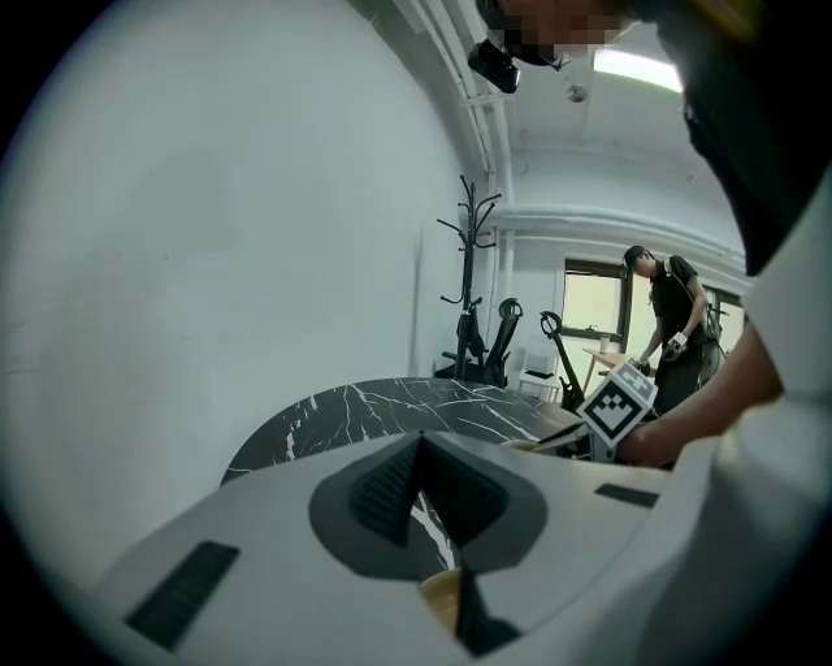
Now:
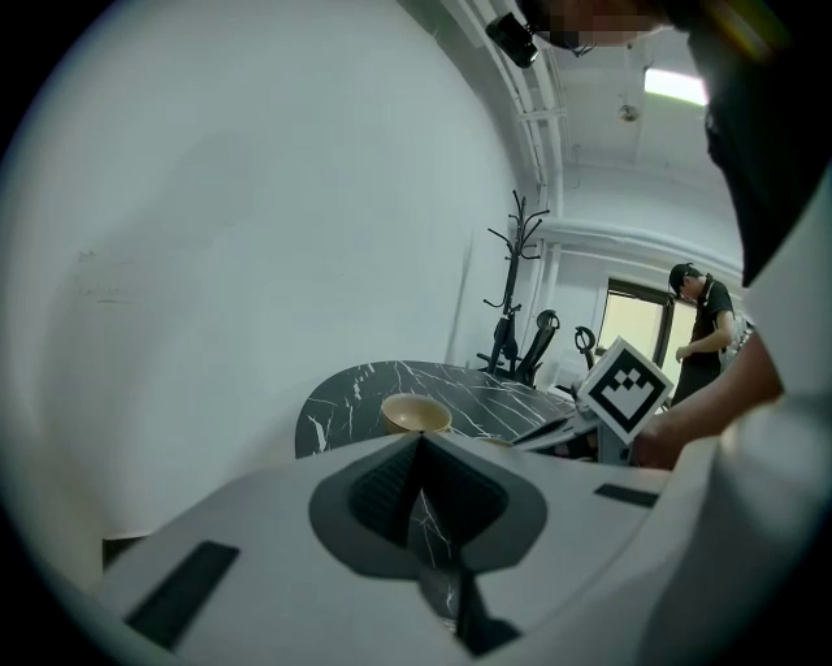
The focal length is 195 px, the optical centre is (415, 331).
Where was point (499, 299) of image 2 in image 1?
[458, 295]
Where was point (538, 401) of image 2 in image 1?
[517, 407]
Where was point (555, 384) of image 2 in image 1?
[525, 370]
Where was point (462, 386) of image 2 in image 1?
[426, 408]
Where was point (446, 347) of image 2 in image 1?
[408, 352]
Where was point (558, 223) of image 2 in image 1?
[509, 209]
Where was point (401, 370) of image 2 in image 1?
[350, 398]
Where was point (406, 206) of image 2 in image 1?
[339, 200]
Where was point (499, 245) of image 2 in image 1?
[451, 236]
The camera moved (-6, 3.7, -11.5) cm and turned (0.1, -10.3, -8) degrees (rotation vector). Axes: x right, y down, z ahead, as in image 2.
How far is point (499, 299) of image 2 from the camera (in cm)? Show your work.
In image 1: (458, 295)
Lens distortion: small
Without the rotation = (458, 295) rotated by (-0.1, 10.3, 8) degrees = (502, 302)
Disparity in x = 502 - 499 = 3 px, too small to triangulate
Depth ~ 195.2 cm
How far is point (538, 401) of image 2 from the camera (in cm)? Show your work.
In image 1: (517, 407)
Lens distortion: too large to triangulate
Depth ~ 58.0 cm
